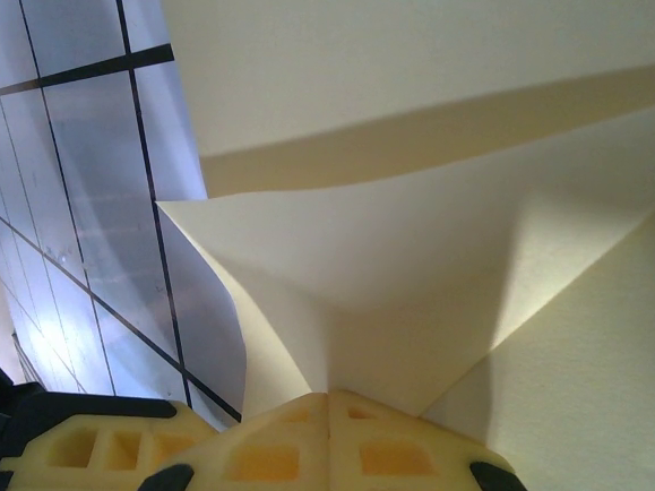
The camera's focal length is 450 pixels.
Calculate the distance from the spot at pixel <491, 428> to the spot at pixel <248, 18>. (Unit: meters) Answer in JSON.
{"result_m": 0.081}
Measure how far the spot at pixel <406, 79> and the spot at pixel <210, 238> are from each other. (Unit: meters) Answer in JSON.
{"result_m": 0.064}
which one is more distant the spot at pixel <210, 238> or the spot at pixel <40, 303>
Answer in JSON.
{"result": "spot at pixel <40, 303>"}
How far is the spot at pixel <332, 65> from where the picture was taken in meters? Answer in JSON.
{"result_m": 0.071}
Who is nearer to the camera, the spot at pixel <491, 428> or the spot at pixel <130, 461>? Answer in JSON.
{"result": "spot at pixel <491, 428>"}
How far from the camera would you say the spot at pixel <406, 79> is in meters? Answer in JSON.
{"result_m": 0.062}
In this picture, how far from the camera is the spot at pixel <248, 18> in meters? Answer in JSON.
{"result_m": 0.082}
